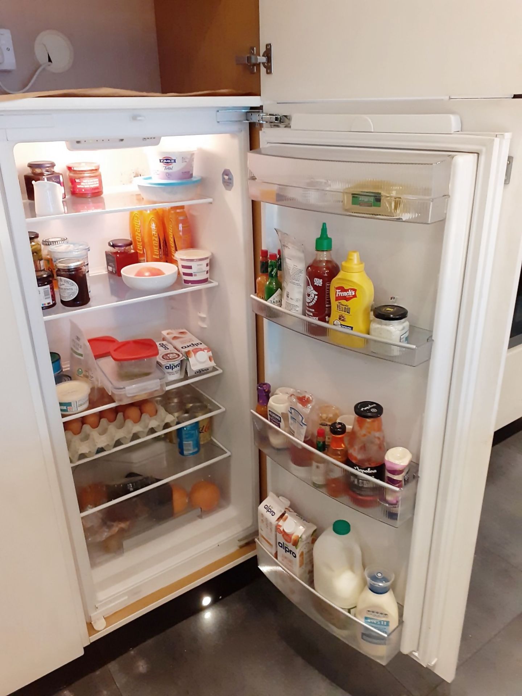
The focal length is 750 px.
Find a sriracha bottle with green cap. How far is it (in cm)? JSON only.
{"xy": [320, 278], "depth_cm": 140.8}
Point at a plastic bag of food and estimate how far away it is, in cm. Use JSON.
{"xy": [292, 273], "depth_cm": 146.6}
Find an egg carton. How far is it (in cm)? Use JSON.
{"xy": [115, 433], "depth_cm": 181.9}
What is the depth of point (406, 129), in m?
1.272
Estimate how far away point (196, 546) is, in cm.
190.3
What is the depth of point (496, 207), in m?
1.205
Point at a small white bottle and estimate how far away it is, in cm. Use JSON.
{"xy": [376, 610], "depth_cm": 148.2}
